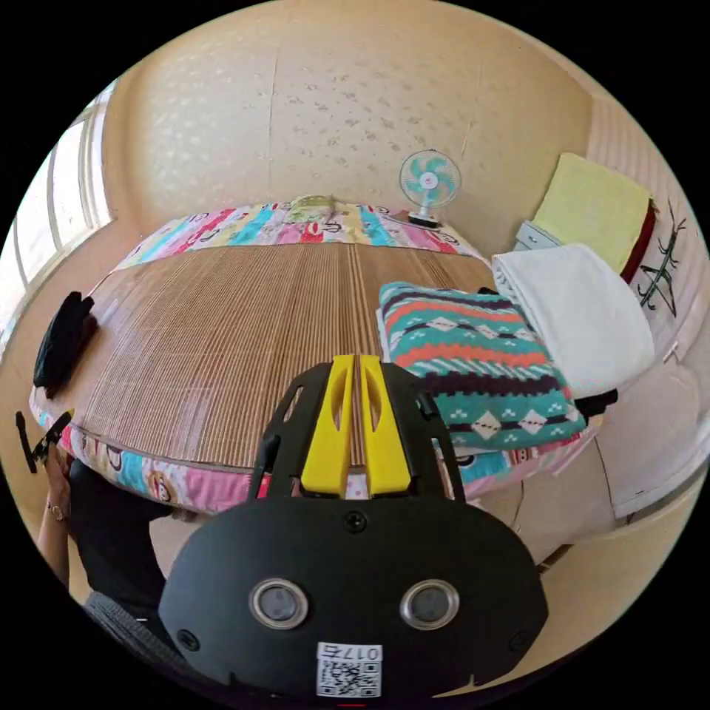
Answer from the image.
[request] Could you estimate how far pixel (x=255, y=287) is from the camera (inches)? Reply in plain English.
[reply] The z-distance from the camera to pixel (x=255, y=287) is 23.2 in.
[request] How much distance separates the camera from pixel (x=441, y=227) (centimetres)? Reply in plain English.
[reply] The camera is separated from pixel (x=441, y=227) by 118.7 cm.
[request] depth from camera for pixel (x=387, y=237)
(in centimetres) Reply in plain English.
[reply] The depth of pixel (x=387, y=237) is 95.9 cm.
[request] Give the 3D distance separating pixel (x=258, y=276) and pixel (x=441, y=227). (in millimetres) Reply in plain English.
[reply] Going straight from pixel (x=258, y=276) to pixel (x=441, y=227) covers 1259 mm.
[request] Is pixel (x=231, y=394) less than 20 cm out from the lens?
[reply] no
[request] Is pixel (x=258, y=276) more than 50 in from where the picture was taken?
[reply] no
